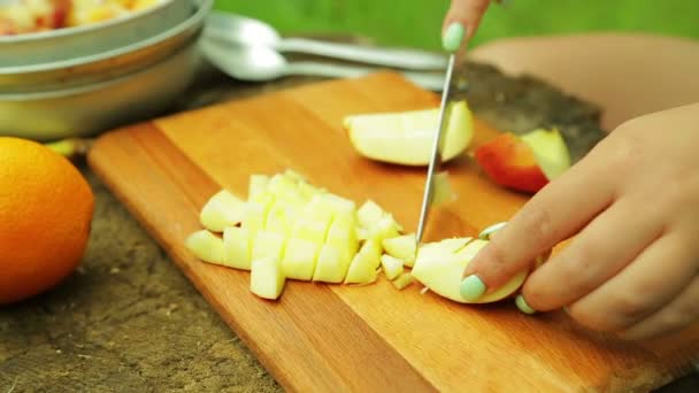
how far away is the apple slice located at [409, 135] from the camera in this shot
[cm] 65.6 centimetres.
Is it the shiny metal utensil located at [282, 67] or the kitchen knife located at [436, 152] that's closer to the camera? The kitchen knife is closest.
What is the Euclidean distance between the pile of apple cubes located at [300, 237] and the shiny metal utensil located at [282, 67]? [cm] ~26.5 centimetres
